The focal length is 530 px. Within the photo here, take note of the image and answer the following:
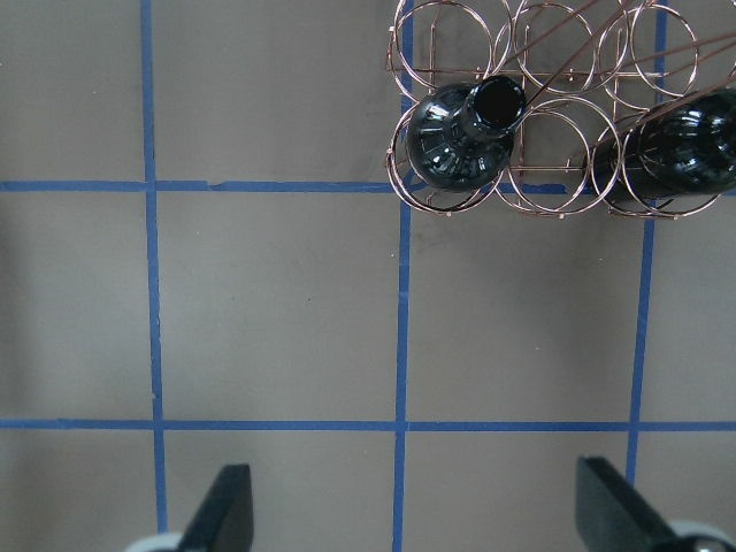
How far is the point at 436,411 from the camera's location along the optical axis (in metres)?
0.539

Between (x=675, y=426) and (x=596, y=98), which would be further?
(x=675, y=426)

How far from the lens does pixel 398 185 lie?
1.661ft

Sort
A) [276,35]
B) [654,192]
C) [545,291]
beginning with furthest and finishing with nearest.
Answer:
1. [545,291]
2. [276,35]
3. [654,192]

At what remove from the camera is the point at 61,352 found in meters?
0.528

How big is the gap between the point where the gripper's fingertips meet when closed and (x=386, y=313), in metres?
0.367

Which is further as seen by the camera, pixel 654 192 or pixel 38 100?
pixel 38 100

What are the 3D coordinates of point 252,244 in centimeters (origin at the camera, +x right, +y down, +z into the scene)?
(-11.9, -2.7, 51.6)

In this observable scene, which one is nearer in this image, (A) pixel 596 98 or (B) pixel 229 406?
(A) pixel 596 98

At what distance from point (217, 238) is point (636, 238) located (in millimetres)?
408

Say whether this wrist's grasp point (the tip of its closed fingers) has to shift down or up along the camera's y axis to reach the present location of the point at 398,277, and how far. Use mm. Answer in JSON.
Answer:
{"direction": "up", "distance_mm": 55}

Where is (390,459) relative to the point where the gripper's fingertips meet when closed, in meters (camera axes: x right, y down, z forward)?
(0.005, 0.132, 0.385)

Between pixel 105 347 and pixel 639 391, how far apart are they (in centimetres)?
53.9

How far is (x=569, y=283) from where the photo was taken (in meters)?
0.523

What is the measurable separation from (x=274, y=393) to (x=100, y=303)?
0.632 feet

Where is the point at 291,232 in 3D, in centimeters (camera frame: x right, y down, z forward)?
(-8.1, -3.8, 51.5)

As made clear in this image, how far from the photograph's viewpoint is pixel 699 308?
528 mm

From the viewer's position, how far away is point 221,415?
0.537 meters

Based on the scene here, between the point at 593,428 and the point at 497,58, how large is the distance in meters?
0.379

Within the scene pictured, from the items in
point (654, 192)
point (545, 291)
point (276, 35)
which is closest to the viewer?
point (654, 192)

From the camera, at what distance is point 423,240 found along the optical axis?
1.697 ft

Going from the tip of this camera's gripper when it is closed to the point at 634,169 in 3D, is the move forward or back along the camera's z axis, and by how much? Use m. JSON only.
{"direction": "forward", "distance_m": 0.242}

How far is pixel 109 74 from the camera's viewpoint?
495 mm

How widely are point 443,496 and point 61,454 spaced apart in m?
0.394

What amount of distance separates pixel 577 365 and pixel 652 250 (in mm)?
135

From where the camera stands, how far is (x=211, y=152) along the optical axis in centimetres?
50.5

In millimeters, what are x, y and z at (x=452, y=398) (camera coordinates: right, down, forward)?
(78, 128, 537)
